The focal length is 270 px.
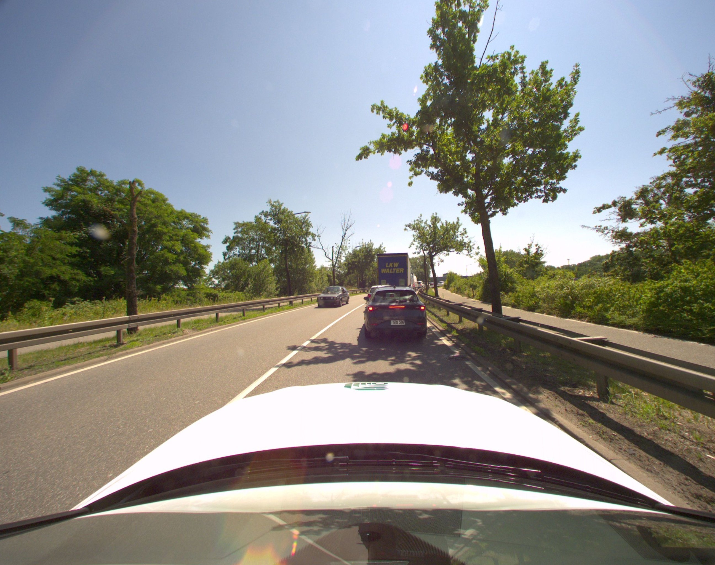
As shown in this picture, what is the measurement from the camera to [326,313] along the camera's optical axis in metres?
14.2

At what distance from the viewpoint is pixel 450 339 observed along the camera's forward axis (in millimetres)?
6926

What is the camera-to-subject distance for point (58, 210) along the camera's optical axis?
20.6m

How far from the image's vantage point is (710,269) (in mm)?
5658

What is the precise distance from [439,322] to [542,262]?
15.6 metres

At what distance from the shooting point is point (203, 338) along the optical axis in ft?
25.6

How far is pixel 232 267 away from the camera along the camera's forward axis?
3387 cm

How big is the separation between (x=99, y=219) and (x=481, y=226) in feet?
91.1

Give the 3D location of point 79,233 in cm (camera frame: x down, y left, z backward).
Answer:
(-345, 2091, -1975)

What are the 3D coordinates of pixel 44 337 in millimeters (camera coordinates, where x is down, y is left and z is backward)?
(1057, 5971, -5029)

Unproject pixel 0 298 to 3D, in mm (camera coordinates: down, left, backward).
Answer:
(908, 19250, -14228)

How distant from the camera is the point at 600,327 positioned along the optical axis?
23.5 ft

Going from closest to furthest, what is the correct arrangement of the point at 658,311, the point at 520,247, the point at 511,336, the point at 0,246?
1. the point at 511,336
2. the point at 658,311
3. the point at 0,246
4. the point at 520,247

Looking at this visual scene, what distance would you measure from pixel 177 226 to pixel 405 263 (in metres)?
22.3

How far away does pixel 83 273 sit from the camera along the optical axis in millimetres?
17903

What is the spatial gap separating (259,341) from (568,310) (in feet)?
34.1

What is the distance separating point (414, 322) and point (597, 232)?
1428 cm

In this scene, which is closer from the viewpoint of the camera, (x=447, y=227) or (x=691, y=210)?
(x=691, y=210)

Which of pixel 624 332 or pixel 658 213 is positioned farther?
pixel 658 213

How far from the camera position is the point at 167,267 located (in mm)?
21533

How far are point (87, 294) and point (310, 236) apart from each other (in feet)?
53.0

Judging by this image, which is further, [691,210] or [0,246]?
[0,246]

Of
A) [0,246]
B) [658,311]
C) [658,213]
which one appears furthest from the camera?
[0,246]
